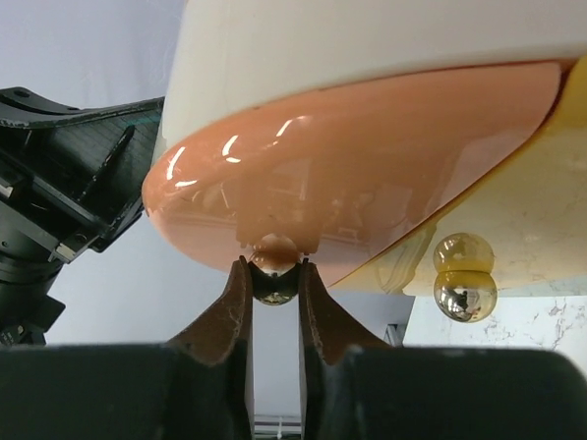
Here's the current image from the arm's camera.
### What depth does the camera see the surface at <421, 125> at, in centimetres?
about 6.8 centimetres

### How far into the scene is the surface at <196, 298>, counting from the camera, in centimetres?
about 64.5 centimetres

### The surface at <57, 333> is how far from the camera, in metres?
about 0.682 metres

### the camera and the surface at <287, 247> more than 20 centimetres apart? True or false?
false

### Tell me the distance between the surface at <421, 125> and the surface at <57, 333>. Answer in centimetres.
about 79.2 centimetres

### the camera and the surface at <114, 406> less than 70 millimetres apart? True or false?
true

